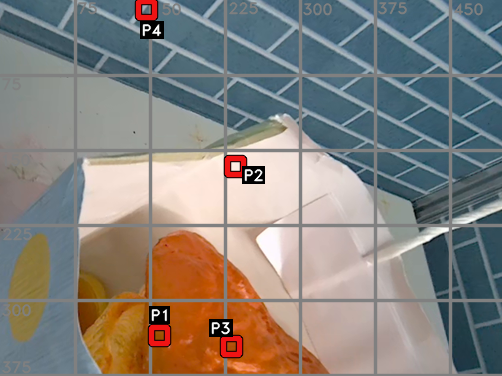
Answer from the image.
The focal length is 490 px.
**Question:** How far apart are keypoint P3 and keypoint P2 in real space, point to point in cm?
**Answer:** around 6.2 centimeters

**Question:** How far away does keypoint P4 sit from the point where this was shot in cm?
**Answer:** around 52.9 centimeters

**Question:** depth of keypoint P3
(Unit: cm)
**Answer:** around 18.4 centimeters

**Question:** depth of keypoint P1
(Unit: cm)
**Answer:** around 18.6 centimeters

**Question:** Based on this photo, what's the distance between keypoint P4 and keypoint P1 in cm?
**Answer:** around 41.3 centimeters

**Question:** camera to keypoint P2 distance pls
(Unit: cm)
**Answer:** around 19.6 centimeters

